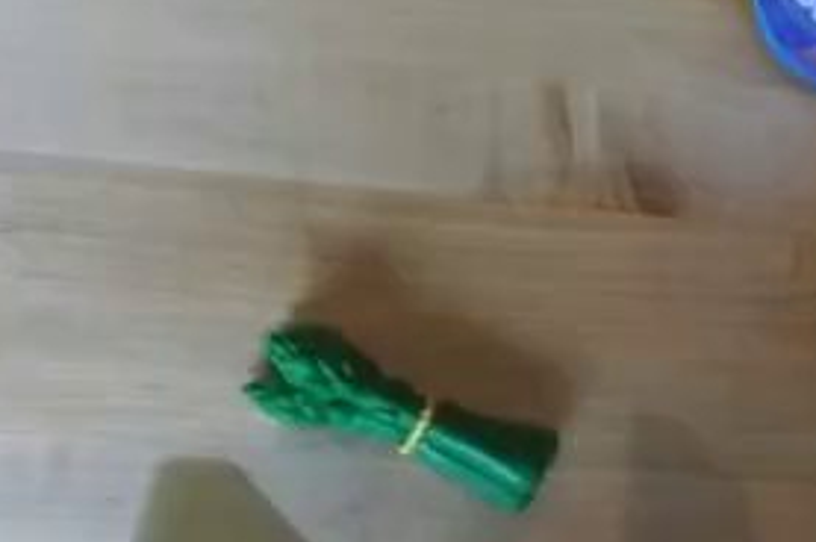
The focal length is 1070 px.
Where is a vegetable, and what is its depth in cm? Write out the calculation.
Position in the image: (390, 419)
Edges: (264, 357), (542, 478)
Apparent size = sqrt((542 - 264)**2 + (478 - 357)**2) = 303 px
Real size ~ 9.4 cm
Distance = focal length * real size / apparent size = 1070 * 9.4 / 303 = 33.2 cm
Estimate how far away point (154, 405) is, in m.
0.342
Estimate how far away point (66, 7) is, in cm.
36.1
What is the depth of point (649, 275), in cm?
37.8
